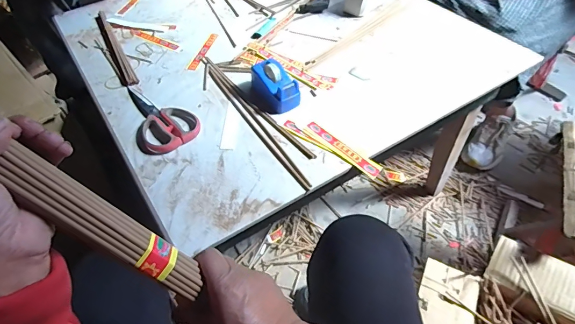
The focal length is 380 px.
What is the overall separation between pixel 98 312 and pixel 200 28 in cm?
65.5

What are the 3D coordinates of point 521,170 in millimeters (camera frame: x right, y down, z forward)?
(654, 21, 1158)

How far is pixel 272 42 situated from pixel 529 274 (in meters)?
0.643

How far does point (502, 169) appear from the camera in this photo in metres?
1.157

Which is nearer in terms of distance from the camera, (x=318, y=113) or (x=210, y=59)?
(x=318, y=113)

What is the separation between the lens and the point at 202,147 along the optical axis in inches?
24.67

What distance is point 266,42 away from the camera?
2.690ft

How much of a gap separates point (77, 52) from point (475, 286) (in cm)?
91.5

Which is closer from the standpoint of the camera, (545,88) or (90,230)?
(90,230)

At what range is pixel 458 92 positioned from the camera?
2.368 feet

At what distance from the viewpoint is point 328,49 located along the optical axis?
31.75 inches

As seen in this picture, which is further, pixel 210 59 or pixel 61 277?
pixel 210 59

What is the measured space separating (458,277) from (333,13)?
2.007ft

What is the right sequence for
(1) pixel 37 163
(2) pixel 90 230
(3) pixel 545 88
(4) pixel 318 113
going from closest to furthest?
(1) pixel 37 163 < (2) pixel 90 230 < (4) pixel 318 113 < (3) pixel 545 88

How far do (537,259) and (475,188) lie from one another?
1.351 ft

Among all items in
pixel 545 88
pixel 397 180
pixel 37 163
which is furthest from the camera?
pixel 545 88

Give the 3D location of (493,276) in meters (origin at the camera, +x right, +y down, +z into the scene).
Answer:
(0.357, 0.200, 0.722)

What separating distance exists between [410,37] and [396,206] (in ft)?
1.497

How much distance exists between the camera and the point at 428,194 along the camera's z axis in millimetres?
1086

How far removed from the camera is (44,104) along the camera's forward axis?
75.0 centimetres

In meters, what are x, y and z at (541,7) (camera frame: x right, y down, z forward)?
(0.560, -0.345, 0.904)

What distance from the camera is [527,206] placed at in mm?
1075

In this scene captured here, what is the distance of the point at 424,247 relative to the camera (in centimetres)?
100.5
